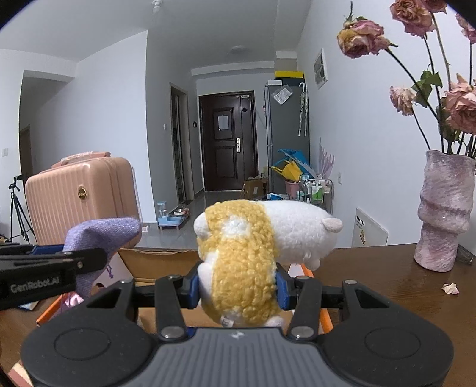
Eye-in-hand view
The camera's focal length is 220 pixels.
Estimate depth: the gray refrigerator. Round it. It's 261 cm away.
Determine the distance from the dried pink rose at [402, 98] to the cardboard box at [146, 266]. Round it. Straight line: 59 cm.
